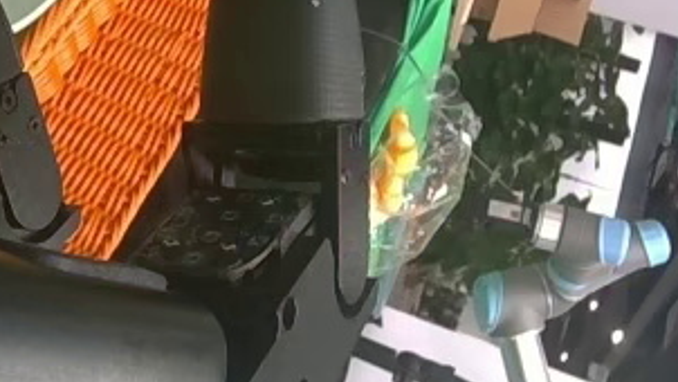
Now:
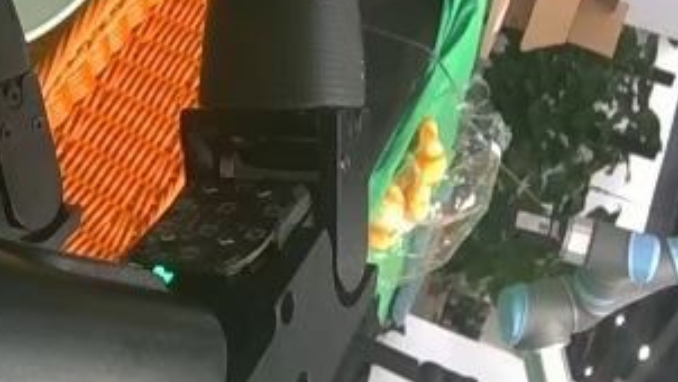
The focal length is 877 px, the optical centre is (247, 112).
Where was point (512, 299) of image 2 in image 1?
[487, 288]
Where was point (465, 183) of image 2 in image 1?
[437, 173]
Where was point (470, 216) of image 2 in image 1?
[443, 206]
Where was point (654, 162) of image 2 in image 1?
[622, 148]
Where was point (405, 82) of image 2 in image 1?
[375, 75]
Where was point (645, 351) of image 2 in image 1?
[618, 335]
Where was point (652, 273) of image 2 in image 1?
[622, 256]
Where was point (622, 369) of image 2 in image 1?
[597, 353]
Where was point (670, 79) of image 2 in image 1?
[635, 66]
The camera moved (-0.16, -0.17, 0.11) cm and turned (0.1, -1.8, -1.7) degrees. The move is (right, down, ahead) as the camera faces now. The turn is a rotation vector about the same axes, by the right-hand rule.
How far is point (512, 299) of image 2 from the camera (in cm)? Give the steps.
In image 1: (487, 288)
Lens distortion: small
Corrected for the turn = (487, 288) rotated by (-0.1, 1.8, 1.7) degrees = (512, 299)
Disparity in x = 512 − 512 = 0 px, too small to triangulate
Depth by eye ≈ 166.5 cm
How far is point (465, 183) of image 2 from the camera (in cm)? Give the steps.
In image 1: (437, 173)
Lens distortion: small
Corrected for the turn = (437, 173) rotated by (-0.1, 1.8, 1.7) degrees = (464, 181)
Disparity in y = 181 − 183 = -2 px, too small to triangulate
Depth by eye ≈ 118.5 cm
